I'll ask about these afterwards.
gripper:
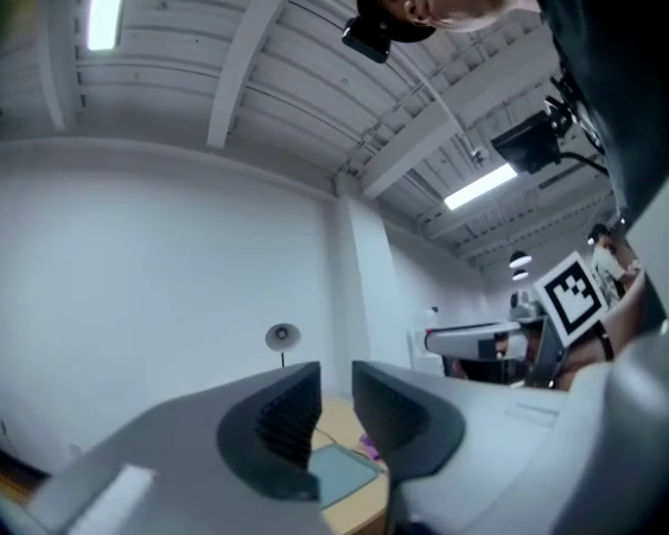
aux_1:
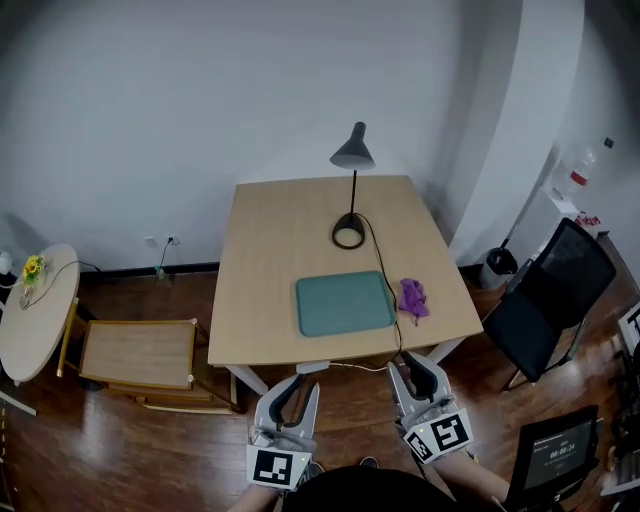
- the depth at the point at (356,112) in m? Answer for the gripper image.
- Approximately 1.34 metres
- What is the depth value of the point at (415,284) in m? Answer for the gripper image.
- Approximately 2.28 metres
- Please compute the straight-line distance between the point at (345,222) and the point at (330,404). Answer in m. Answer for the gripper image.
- Approximately 1.45 metres
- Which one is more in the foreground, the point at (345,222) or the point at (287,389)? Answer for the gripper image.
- The point at (287,389)
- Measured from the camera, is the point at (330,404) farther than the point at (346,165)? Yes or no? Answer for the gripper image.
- No
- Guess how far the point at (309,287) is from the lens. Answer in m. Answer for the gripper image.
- Approximately 1.34 metres
